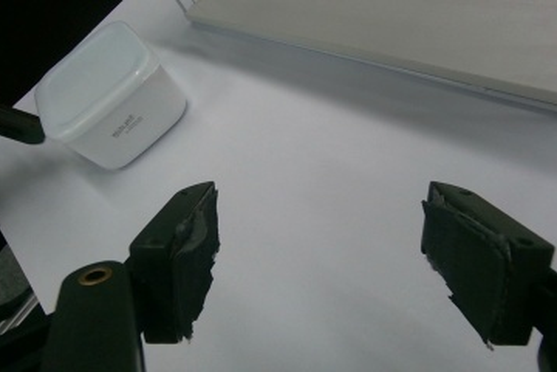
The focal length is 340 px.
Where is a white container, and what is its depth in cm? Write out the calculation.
Position in the image: (112, 96)
Edges: (61, 142), (157, 58)
Apparent span = sqrt((157 - 61)**2 + (142 - 58)**2) = 128 px
Actual span ~ 10.3 cm
Depth = focal length * actual span / apparent span = 340 * 10.3 / 128 = 27.4 cm
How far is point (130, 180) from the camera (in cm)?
30.8
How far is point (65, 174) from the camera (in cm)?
34.6
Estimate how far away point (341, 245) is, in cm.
21.1
